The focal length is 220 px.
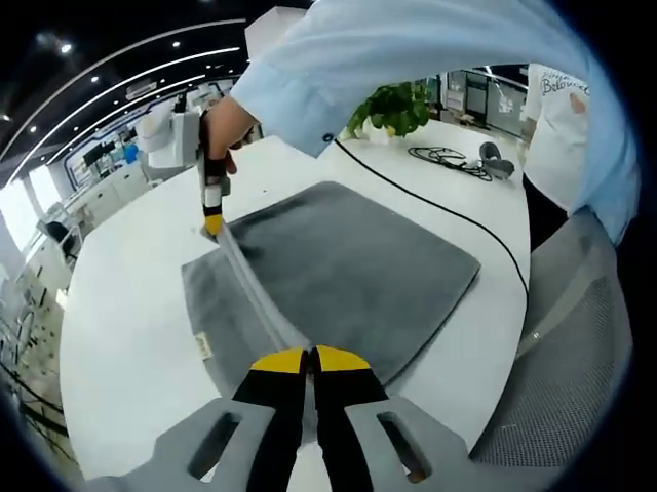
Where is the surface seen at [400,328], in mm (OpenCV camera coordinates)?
(90, 90, 228)

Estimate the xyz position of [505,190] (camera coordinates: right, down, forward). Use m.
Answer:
(0.564, -0.185, 0.474)

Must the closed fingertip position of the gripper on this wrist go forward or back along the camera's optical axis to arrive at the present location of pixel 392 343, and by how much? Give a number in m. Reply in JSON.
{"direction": "forward", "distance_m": 0.090}

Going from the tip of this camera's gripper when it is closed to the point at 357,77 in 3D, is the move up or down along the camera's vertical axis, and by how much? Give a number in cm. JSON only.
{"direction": "up", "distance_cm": 16.5}

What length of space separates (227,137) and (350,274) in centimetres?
23.2

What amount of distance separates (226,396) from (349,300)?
0.185 meters

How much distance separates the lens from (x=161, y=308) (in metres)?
0.268

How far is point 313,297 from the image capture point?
0.270 metres

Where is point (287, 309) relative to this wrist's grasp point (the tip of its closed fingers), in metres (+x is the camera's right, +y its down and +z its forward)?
(-0.039, 0.021, 0.134)

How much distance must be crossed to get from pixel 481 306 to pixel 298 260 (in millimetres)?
274

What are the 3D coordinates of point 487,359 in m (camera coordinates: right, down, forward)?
(0.193, 0.128, 0.176)

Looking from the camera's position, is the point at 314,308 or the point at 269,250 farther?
the point at 269,250

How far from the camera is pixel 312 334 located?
0.231 metres

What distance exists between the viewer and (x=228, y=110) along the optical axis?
0.175 m

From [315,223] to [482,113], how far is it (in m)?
7.108

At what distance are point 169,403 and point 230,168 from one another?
31.8 cm

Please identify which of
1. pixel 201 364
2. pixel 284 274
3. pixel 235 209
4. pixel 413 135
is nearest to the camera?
pixel 201 364

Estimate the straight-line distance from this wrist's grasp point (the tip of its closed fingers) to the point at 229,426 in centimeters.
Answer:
8.1

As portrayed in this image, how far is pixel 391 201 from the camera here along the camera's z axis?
0.433 meters

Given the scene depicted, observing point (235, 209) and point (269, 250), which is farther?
point (235, 209)

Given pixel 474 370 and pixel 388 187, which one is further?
pixel 388 187

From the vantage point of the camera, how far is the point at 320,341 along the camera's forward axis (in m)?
0.224

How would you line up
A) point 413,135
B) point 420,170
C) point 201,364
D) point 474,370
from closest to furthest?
point 474,370, point 201,364, point 420,170, point 413,135

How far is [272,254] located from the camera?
335 mm

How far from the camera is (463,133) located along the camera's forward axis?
3.486ft

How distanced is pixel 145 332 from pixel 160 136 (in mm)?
275

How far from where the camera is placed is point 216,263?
0.333m
